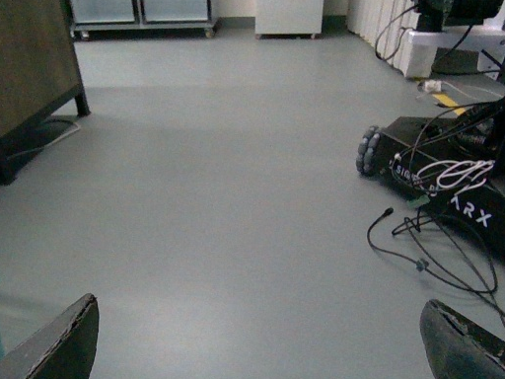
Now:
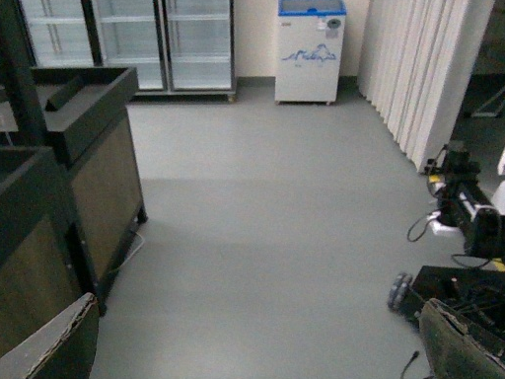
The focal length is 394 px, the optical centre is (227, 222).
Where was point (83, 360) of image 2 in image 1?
on the gripper
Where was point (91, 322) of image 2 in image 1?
on the gripper
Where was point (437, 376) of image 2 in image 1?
on the gripper
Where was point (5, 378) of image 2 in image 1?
on the gripper
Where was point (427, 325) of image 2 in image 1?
on the gripper
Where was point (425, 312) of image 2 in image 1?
on the gripper
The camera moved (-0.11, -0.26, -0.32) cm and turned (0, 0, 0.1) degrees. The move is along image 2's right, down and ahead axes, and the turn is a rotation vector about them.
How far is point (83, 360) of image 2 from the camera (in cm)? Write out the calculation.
In image 1: it moves with the camera, so can't triangulate
Depth by eye ≈ 8.9 cm
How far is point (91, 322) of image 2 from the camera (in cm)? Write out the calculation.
In image 1: it moves with the camera, so can't triangulate
Depth by eye ≈ 9.4 cm
